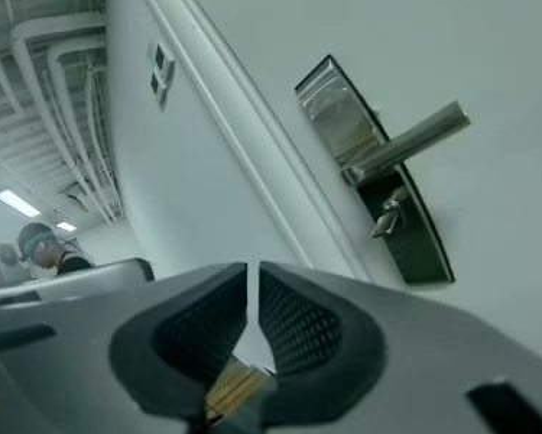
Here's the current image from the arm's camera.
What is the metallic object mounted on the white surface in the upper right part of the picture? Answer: It is a door handle with a lever and a metal backing plate.
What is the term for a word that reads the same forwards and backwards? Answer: Such a word is called a palindrome.
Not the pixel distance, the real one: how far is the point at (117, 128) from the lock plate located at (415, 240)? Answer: About 67.6 inches.
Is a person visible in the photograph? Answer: Yes, one is visible.
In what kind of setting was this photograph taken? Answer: It was taken indoors, in a room with pale walls and exposed pipes along the ceiling.
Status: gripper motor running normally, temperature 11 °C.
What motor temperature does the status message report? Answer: The status message reports a motor temperature of 11 °C.
